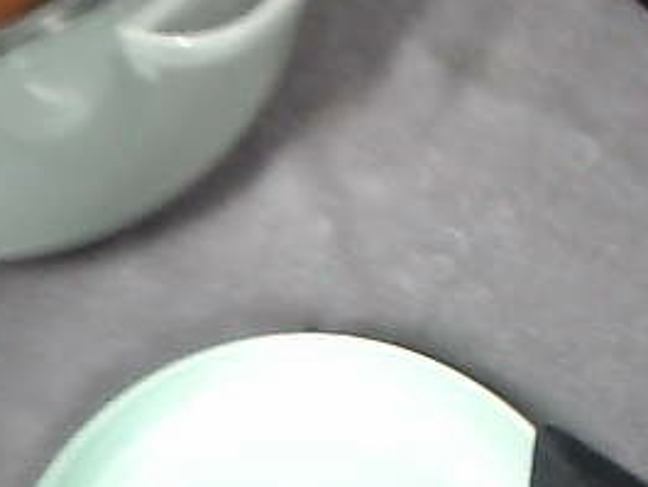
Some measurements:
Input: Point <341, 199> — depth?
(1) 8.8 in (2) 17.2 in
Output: 2
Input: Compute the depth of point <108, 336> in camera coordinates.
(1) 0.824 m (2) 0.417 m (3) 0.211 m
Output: 2
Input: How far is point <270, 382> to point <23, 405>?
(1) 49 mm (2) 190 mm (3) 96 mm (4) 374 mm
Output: 3
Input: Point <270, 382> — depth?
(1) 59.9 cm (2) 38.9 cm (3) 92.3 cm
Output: 2
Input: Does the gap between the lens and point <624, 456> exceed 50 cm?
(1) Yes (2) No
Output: 2
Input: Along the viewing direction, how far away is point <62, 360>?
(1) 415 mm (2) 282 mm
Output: 1
